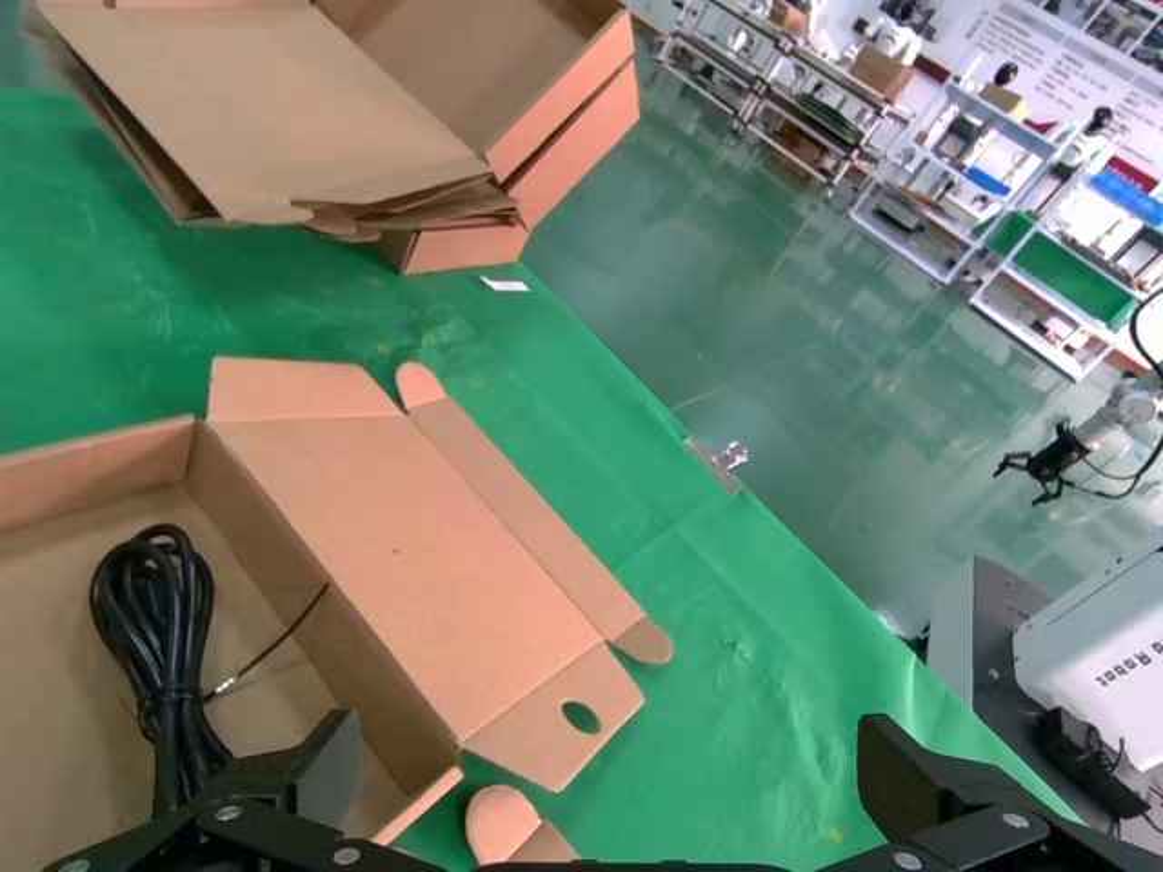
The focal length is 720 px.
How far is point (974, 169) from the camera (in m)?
4.735
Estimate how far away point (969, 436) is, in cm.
324.2
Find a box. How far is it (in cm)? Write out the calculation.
Pixel: (874, 68)
Endpoints: (856, 55), (903, 86)
Size in the image = √((903 − 856)² + (86 − 55)²) = 56 px
Actual size ≈ 39.2 cm
Distance = focal length × actual size / size in the image = 720 × 39.2 / 56 = 504.0 cm
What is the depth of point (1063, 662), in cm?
131.6
